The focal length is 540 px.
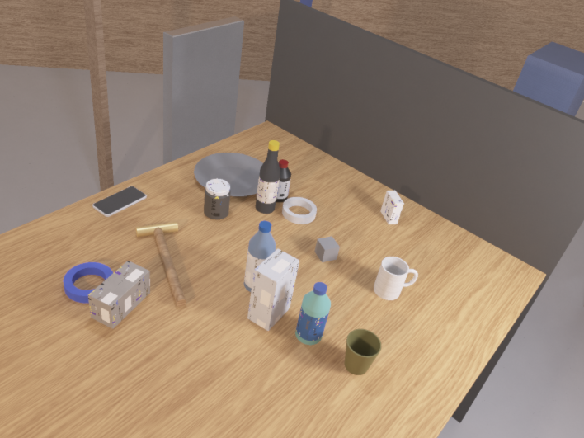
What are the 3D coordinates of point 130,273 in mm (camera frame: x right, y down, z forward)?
(-376, 127, 1276)

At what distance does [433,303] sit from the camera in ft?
4.762

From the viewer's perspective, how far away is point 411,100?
5.479 feet

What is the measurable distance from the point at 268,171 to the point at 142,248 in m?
0.408

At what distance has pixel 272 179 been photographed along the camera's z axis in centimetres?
157.2

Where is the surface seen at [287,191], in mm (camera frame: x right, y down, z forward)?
(-14, -85, 1694)

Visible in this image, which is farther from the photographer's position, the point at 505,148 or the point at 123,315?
the point at 505,148

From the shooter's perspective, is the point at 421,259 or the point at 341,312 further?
the point at 421,259

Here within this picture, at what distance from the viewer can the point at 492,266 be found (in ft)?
5.273

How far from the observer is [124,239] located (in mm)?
1473

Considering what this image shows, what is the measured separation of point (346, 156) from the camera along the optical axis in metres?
1.925

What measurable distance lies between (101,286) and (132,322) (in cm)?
11.0

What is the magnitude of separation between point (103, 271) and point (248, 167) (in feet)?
2.133

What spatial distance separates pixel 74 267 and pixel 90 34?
137.3 centimetres

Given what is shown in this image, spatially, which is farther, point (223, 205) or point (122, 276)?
point (223, 205)

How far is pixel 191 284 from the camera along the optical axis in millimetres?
1379

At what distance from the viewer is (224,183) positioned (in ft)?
5.134
